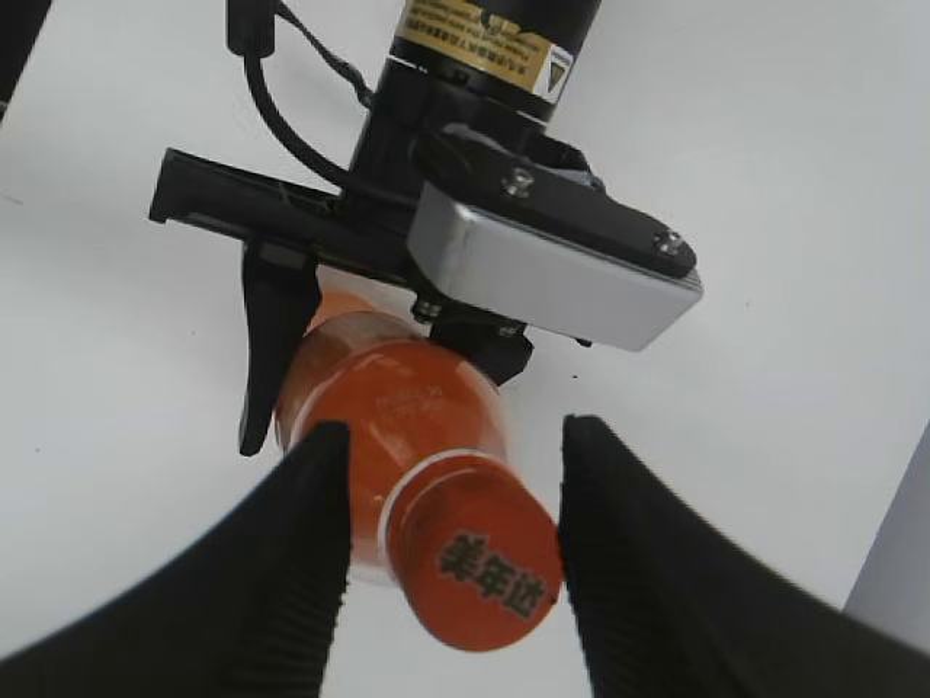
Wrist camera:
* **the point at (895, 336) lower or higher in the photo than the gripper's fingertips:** higher
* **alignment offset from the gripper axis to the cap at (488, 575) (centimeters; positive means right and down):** +0.4, +1.6
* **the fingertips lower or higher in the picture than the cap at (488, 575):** higher
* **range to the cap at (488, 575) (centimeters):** 12.2
